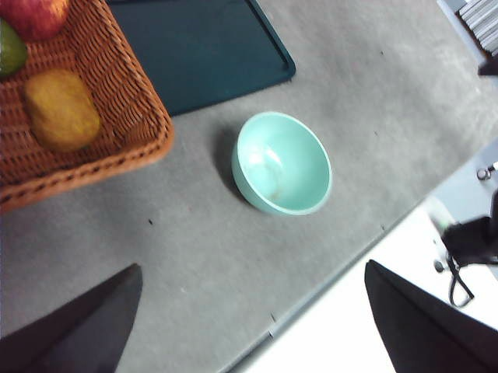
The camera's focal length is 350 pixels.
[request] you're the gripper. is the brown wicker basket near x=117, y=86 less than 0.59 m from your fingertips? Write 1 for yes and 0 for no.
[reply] 1
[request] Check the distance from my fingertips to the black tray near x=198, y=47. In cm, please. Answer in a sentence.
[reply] The distance separating the black tray near x=198, y=47 from the fingertips is 39.8 cm.
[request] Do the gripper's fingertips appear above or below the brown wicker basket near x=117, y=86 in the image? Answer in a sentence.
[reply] The gripper's fingertips appear below the brown wicker basket near x=117, y=86 in the image.
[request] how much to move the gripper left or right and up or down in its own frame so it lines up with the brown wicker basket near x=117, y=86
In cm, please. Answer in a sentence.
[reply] To center the brown wicker basket near x=117, y=86 on the tool axis, the gripper moves 13.1 cm to the left and 4.2 cm up.
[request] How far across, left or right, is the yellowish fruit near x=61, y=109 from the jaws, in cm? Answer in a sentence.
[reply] Seen from the wrist camera, the yellowish fruit near x=61, y=109 is offset from the fingertips by 16.1 cm to the left.
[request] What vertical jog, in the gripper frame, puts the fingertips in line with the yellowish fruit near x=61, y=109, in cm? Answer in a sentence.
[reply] The up/down offset of the yellowish fruit near x=61, y=109 from the tool axis, in the tool frame, is 2.8 cm up.
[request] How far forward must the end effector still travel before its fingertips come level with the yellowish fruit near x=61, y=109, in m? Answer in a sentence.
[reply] In the pointing direction, the distance still to close between the jaws and the yellowish fruit near x=61, y=109 is 0.194 m.
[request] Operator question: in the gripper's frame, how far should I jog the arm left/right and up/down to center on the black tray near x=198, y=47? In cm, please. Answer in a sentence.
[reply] The in-plane displacement from the gripper axis to the black tray near x=198, y=47 amounts to 7.3 cm to the left and 8.0 cm up.
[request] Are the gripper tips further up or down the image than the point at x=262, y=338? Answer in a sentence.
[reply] The gripper tips are further up in the image.
